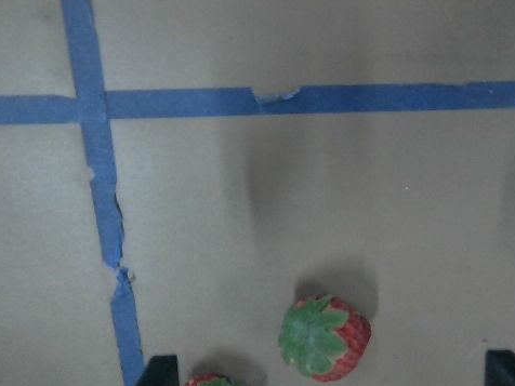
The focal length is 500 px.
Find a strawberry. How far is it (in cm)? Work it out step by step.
Position in the image: (324, 337)
Endpoints: (285, 318), (360, 356)
Size in pixels = √((360 − 285)² + (356 − 318)²) = 84 px
Actual size ≈ 3.0 cm
Distance = focal length × actual size / size in pixels = 500 × 3.0 / 84 = 17.9 cm
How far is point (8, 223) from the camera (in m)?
0.182
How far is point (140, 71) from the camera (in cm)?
16.5
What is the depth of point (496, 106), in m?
0.178
